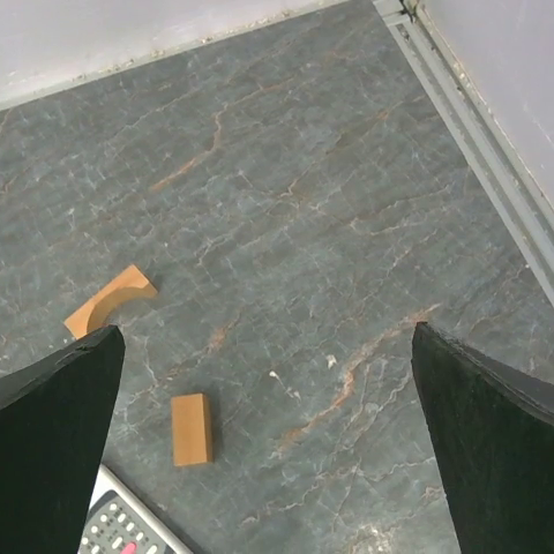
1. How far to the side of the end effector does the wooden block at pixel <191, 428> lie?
left: 5.7 centimetres
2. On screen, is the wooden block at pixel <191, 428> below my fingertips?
yes
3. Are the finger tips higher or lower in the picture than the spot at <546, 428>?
higher
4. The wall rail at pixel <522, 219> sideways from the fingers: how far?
right: 22.1 centimetres
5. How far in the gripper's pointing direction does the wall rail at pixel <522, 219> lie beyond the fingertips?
approx. 23.1 centimetres
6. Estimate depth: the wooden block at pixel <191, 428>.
approx. 36.9 centimetres
